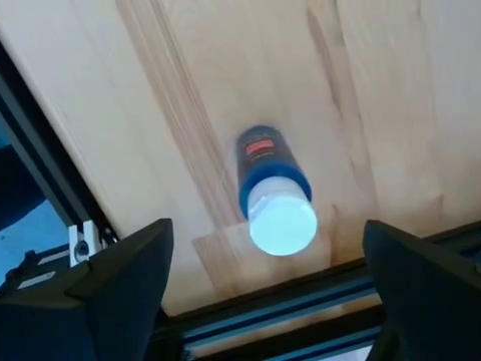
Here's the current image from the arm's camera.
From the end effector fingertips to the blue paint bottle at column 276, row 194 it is 21 mm.
